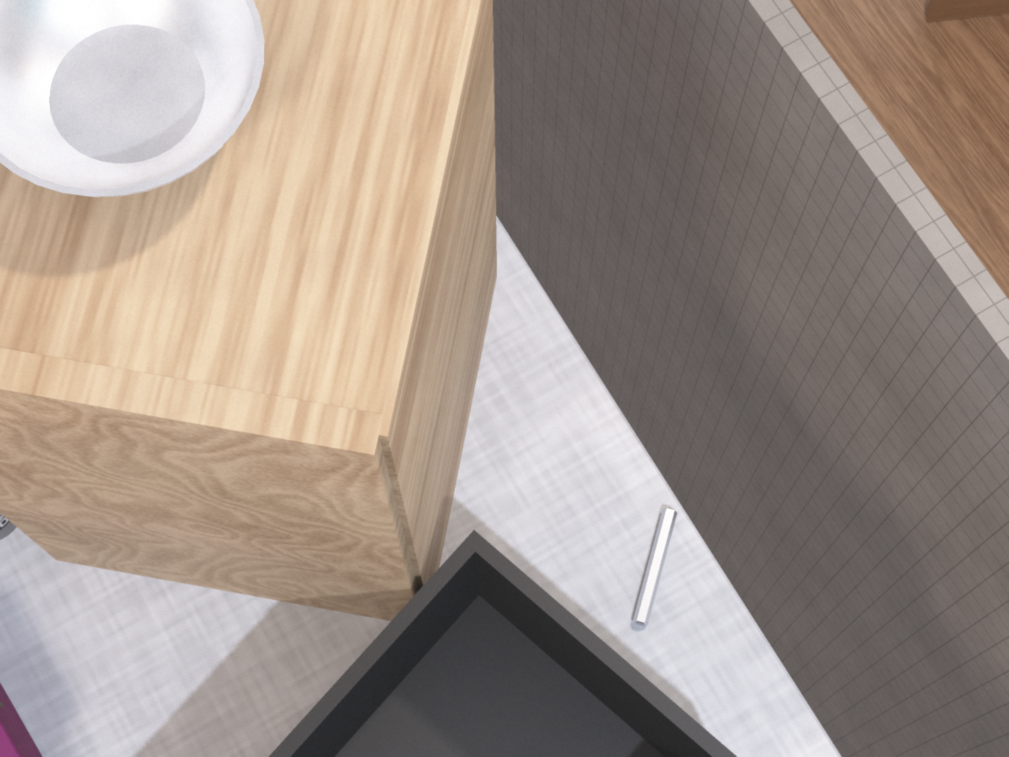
Prompt: does the spot at pixel (x=182, y=323) sit further than 30 centimeters away from the lens
Reply YES or NO.
Response: YES

Prompt: how far away is the spot at pixel (x=455, y=505) from the bowl located at (x=123, y=89)
[centimetres] Round it.
Response: 40 centimeters

Prompt: Of the bowl located at (x=123, y=89) and the spot at pixel (x=791, y=172), is the latter farther from the camera? Reply YES or NO.
Response: YES

